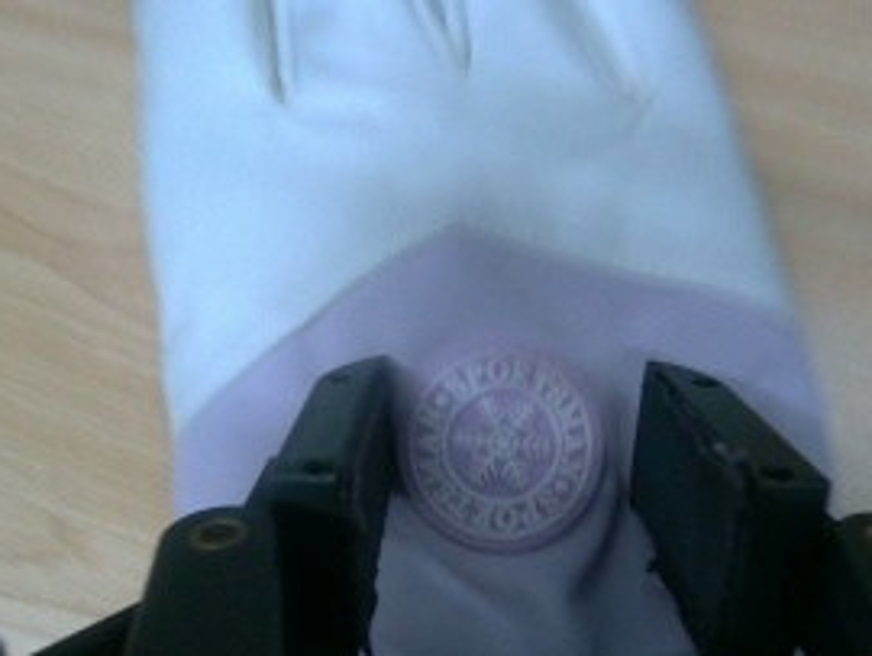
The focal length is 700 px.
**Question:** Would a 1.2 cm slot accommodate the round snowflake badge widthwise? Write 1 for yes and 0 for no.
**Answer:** 0

